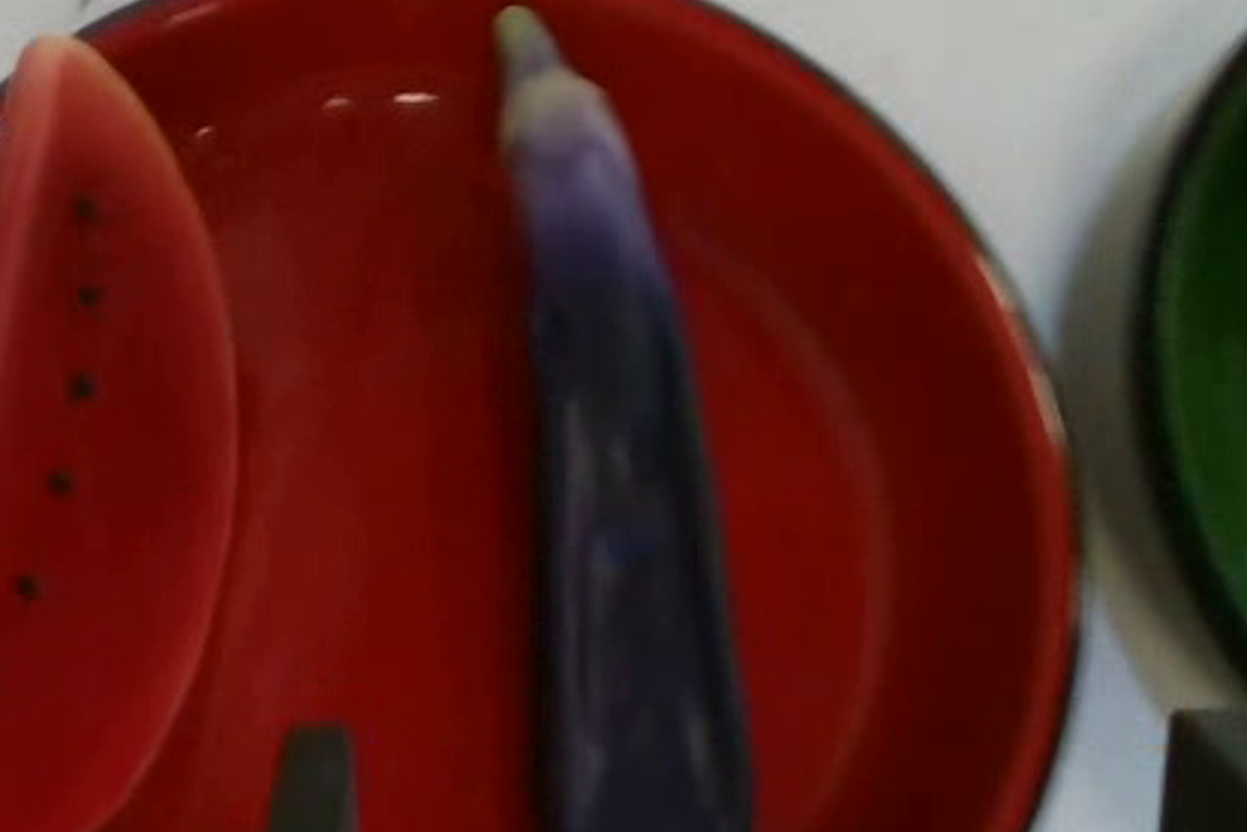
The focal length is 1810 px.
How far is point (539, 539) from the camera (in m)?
0.341
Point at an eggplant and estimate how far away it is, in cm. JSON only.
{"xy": [626, 551], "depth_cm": 32.6}
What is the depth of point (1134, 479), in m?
0.363
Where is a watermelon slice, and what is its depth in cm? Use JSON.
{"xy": [37, 521], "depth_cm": 30.7}
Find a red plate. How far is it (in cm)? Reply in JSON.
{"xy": [869, 367], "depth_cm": 35.9}
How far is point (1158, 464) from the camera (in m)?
0.336
